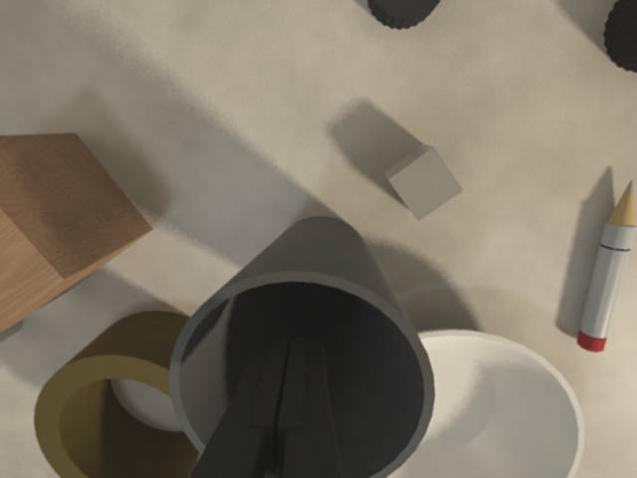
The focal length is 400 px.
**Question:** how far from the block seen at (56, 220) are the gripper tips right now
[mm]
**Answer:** About 119 mm.

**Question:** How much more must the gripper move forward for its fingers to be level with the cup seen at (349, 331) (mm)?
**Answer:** 65 mm or so.

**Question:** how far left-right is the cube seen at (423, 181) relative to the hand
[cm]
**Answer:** 5.6 cm to the right.

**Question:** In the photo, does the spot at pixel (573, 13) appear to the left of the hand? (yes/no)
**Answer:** no

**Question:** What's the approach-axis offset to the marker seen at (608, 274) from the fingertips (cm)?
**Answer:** The marker seen at (608, 274) is 8.5 cm ahead.

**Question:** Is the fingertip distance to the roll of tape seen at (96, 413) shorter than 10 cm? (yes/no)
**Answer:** no

